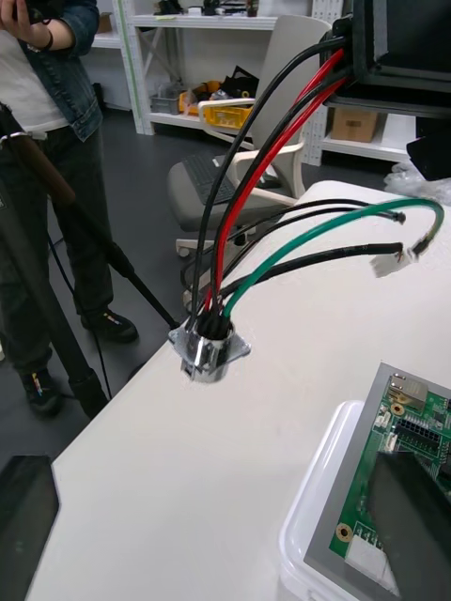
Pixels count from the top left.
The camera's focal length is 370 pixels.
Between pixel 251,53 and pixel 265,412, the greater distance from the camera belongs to pixel 251,53.
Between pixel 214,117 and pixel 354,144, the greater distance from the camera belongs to pixel 214,117.
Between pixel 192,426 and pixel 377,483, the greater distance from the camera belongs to pixel 192,426.
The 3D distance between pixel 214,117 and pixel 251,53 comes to 61.6 cm.
